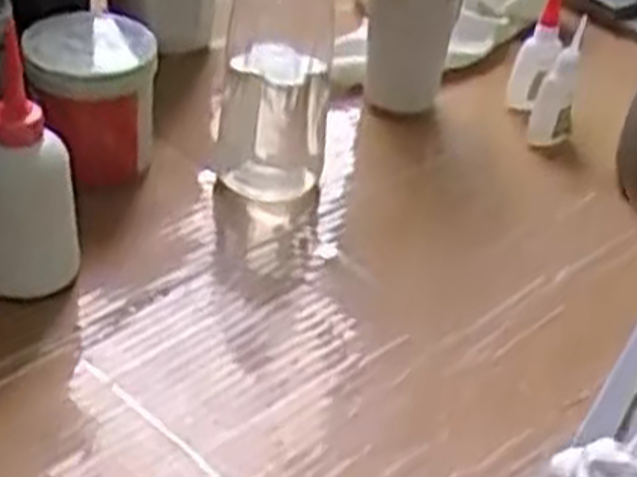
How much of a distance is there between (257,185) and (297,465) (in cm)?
27.1

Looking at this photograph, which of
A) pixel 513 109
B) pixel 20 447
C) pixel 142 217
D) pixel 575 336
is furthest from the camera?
pixel 513 109

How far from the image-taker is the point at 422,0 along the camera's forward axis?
90.9 cm

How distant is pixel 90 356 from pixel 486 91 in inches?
19.72

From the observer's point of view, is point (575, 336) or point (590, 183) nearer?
point (575, 336)

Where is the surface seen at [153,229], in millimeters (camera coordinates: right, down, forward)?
(-114, -6, 804)

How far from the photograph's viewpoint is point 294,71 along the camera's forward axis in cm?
82.1

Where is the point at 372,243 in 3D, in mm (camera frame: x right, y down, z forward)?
(40, 3, 853)

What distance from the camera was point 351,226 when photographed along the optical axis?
85.0cm

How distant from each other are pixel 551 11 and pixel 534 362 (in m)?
0.581

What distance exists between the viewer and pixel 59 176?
2.232ft

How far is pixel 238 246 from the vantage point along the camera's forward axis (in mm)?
838

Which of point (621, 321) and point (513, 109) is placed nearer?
point (621, 321)

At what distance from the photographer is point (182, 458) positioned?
0.602m

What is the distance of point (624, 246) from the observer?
825 mm

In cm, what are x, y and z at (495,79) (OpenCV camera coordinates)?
(15.6, -14.0, 102.3)

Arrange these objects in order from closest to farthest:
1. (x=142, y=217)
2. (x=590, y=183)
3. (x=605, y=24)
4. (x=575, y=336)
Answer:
(x=575, y=336) → (x=142, y=217) → (x=590, y=183) → (x=605, y=24)

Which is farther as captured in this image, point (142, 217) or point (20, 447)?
point (142, 217)

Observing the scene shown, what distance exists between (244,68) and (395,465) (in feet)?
0.969

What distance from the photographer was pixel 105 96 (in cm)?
75.3

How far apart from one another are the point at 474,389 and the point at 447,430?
0.137ft

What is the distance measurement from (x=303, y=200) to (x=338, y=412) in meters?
0.223

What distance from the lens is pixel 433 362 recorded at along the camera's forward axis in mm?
696
